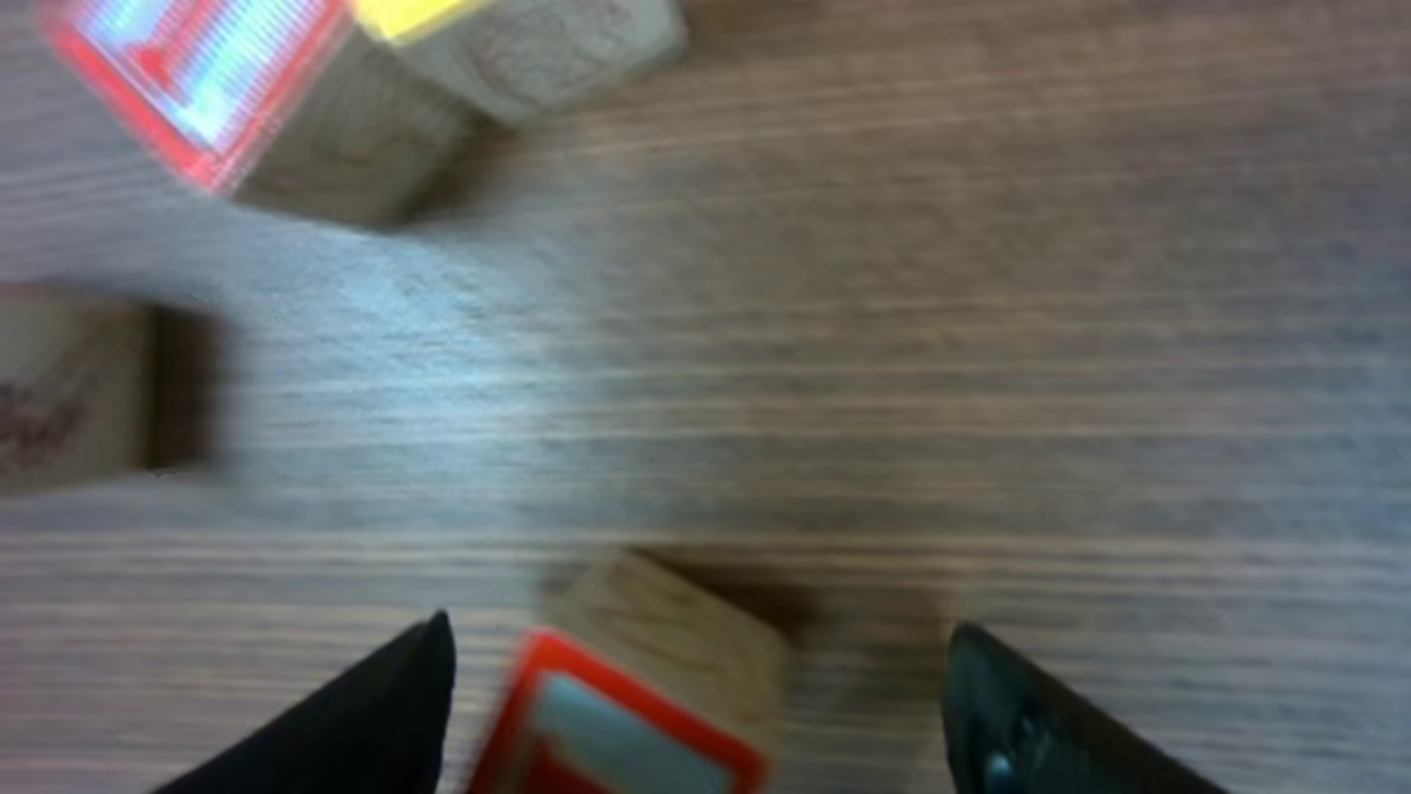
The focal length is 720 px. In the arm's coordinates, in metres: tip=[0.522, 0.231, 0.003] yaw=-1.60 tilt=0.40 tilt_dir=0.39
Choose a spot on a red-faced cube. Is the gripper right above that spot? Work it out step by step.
Red-faced cube: at (636, 717)
Spot straight below the gripper: (697, 657)
Gap right in the picture: about -0.003 m
Gap up in the picture: about 0.001 m
Picture right, in the arm's axes = (cos(yaw), sin(yaw)) = (cos(-1.60), sin(-1.60)) = (-0.029, -1.000)
Picture up, in the arm's axes = (-sin(yaw), cos(yaw)) = (1.000, -0.029)
Move = gap right * picture right + gap up * picture up = -0.003 * (-0.029, -1.000) + 0.001 * (1.000, -0.029) = (0.001, 0.003) m
Goal = tip + move = (0.522, 0.231) + (0.001, 0.003) = (0.523, 0.234) m
Length of the move = sqrt(0.001^2 + 0.003^2) = 0.003 m
Lined up (within 0.02 m)? 0.003 < 0.02, so yes
